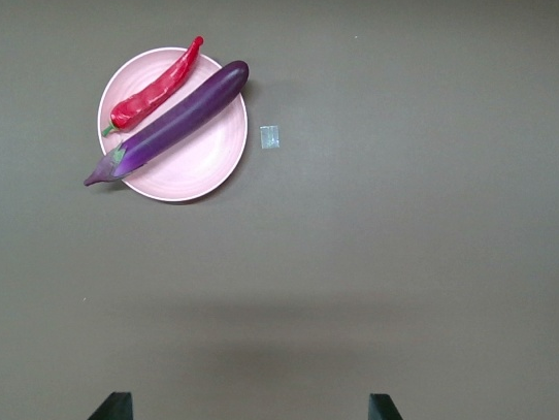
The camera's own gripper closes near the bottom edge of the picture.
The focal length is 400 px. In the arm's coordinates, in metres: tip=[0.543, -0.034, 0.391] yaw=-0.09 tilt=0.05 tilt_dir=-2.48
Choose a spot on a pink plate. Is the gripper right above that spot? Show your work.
Pink plate: pixel (215, 163)
Where the gripper would land: (280, 261)
Offset right in the picture ≈ -0.087 m
Offset up in the picture ≈ 0.137 m
Picture right, in the arm's axes = (cos(yaw), sin(yaw)) = (cos(-0.09), sin(-0.09)) = (0.996, -0.090)
Picture up, in the arm's axes = (-sin(yaw), cos(yaw)) = (0.090, 0.996)
Move = offset right * picture right + offset up * picture up = -0.087 * (0.996, -0.090) + 0.137 * (0.090, 0.996) = (-0.074, 0.144) m
Goal = tip + move = (0.543, -0.034) + (-0.074, 0.144) = (0.469, 0.110) m
Distance to move = sqrt((-0.074)^2 + 0.144^2) = 0.162 m
Lined up (within 0.02 m)? 0.162 >= 0.02, so no
